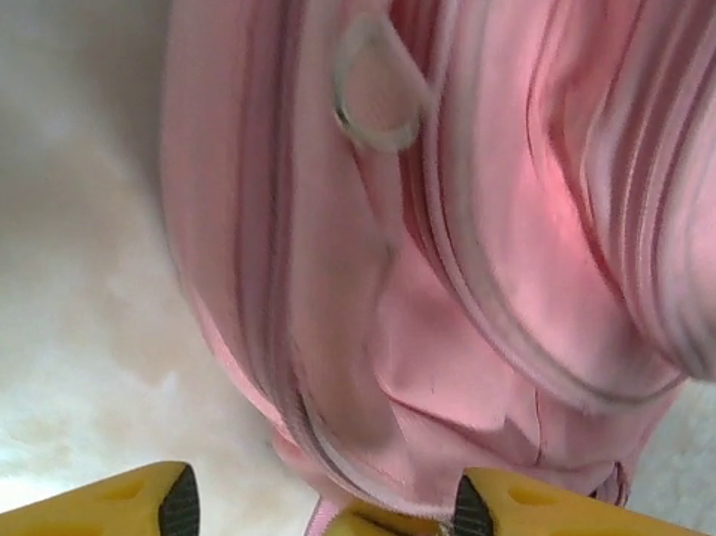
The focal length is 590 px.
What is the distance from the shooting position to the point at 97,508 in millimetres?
72

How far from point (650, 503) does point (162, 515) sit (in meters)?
0.450

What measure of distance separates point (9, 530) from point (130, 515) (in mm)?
14

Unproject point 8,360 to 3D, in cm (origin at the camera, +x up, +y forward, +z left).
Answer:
(-2.0, 12.4, 7.7)

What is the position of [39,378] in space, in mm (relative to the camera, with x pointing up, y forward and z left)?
(-25, 130, 73)

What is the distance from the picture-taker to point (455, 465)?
12.9cm

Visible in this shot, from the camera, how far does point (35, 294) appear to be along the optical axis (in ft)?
0.411

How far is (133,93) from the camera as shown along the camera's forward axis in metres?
0.129

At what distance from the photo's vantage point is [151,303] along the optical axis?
0.472 ft

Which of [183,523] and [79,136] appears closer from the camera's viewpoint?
[183,523]

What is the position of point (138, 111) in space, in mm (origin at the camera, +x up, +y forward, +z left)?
(36, 131, 50)

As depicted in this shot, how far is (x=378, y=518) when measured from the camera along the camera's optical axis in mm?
141

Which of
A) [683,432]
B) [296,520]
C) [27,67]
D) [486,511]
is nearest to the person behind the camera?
[486,511]

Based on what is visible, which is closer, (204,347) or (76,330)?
(76,330)

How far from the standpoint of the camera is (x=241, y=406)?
0.557ft

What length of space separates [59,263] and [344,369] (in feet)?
0.237

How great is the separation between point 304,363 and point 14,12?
3.51 inches

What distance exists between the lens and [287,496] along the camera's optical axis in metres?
0.191

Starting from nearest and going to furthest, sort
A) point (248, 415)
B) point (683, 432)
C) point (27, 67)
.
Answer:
point (27, 67) < point (248, 415) < point (683, 432)

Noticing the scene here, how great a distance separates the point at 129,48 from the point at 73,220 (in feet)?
0.131

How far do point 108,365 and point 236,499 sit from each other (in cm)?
6.4

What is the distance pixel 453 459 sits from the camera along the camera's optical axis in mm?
128

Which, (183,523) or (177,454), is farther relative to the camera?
(177,454)
